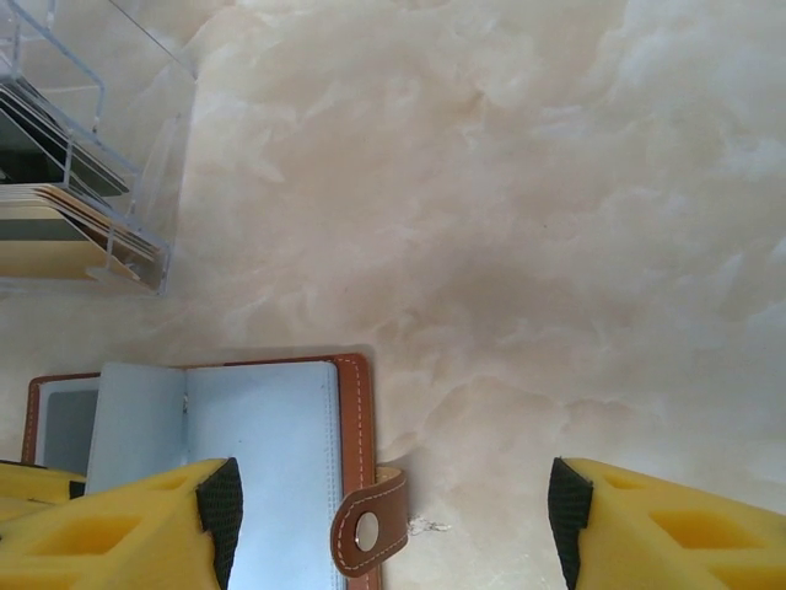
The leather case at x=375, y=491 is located 0.049m from the end effector's fingertips.
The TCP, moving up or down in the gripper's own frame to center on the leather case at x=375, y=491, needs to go 0.037m down.
